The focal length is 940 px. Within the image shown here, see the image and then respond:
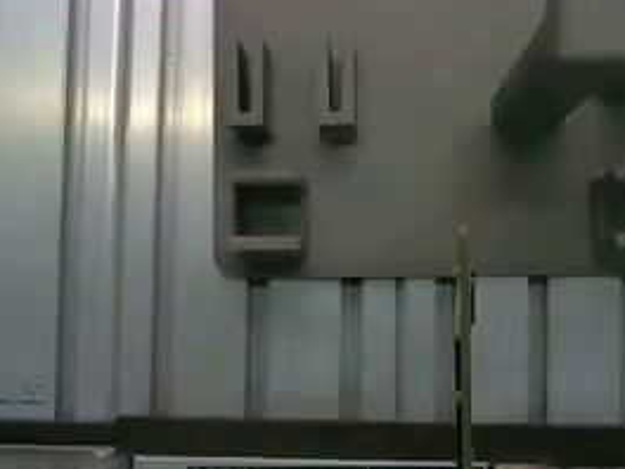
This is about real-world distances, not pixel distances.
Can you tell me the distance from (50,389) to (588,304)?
23.0cm

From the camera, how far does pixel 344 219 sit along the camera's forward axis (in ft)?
1.293

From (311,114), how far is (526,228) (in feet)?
0.335

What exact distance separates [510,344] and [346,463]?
3.32 inches

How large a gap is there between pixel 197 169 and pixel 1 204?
0.278 ft

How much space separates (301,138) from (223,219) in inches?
2.20

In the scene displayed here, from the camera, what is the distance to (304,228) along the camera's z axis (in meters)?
0.384

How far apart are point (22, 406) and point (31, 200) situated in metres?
0.087

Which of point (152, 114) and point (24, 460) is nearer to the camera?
point (24, 460)

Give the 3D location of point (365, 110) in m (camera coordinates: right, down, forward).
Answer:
(0.023, -0.052, 0.395)

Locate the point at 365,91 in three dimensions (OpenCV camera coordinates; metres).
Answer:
(0.023, -0.060, 0.395)

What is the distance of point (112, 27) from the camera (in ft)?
1.361

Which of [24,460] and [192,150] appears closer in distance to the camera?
[24,460]

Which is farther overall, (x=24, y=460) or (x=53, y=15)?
(x=53, y=15)

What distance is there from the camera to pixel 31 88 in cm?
41.5

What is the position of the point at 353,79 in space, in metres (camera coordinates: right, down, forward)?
(0.018, -0.065, 0.396)

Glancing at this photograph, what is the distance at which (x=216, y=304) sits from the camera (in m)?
0.403

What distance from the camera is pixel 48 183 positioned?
412mm

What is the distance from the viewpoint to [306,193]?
38.0cm

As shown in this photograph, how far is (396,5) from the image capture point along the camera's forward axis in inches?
15.60

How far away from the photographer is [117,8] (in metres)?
0.415
